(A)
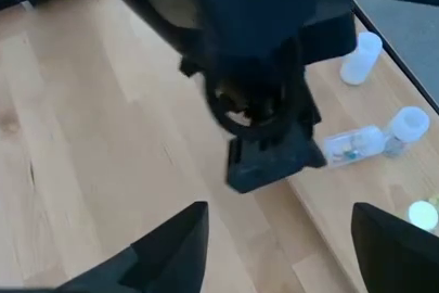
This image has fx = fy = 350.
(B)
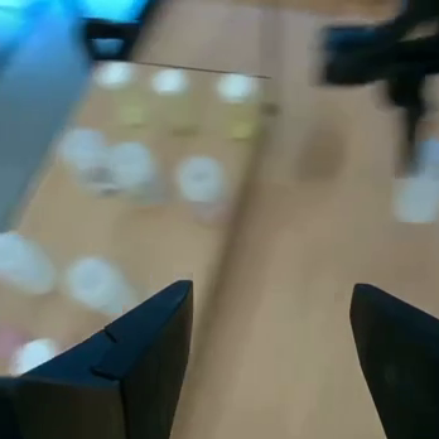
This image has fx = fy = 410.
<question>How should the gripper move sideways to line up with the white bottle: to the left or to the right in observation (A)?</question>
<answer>right</answer>
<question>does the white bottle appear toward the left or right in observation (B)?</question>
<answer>left</answer>
